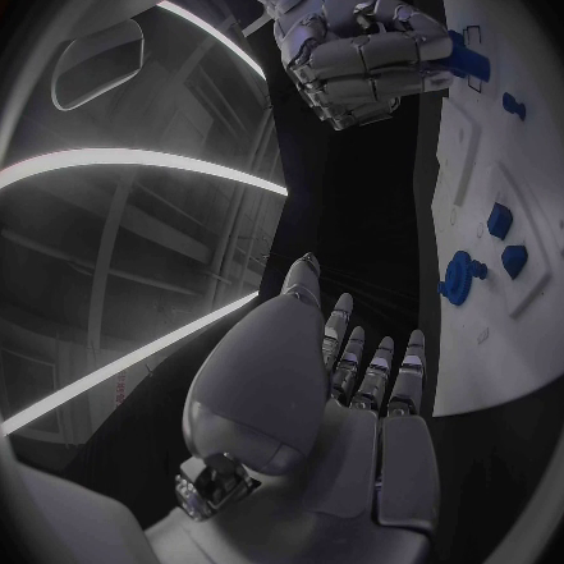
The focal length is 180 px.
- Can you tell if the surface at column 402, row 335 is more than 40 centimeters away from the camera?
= yes
